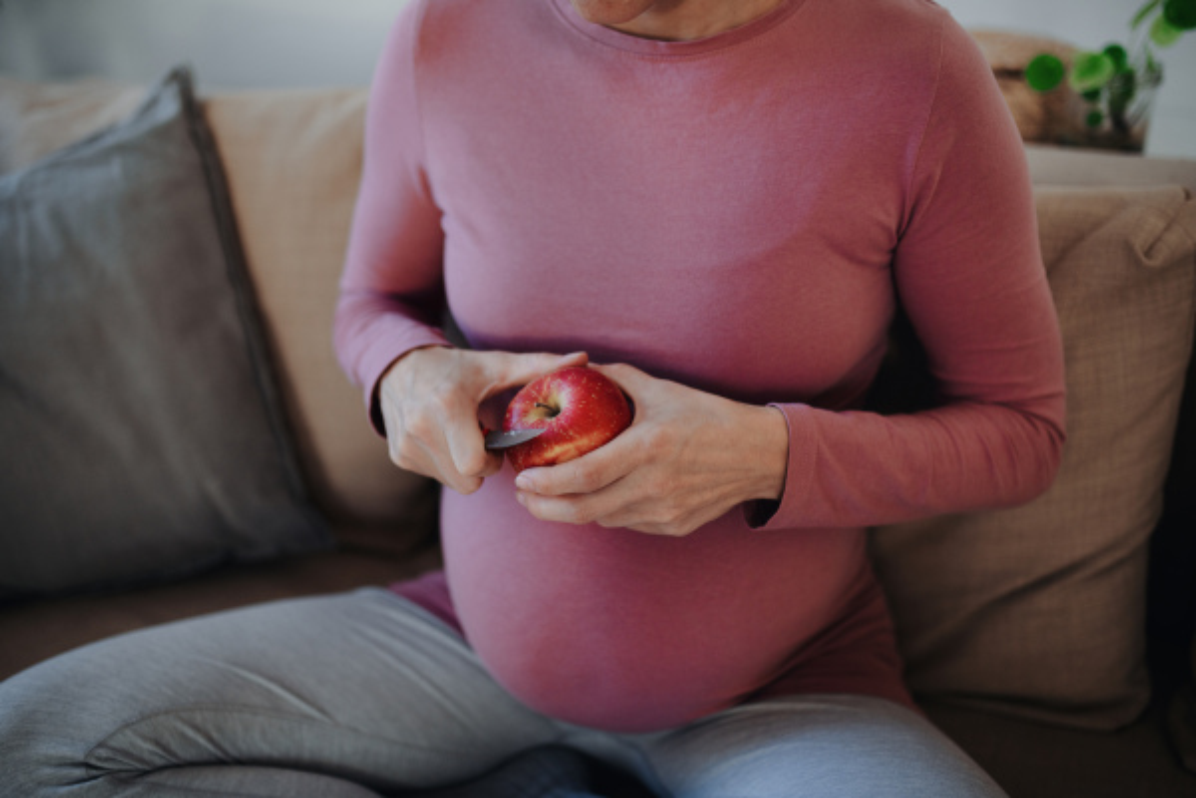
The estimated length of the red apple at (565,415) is 7.6 centimeters.
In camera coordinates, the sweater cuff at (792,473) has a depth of 61.3 centimeters.
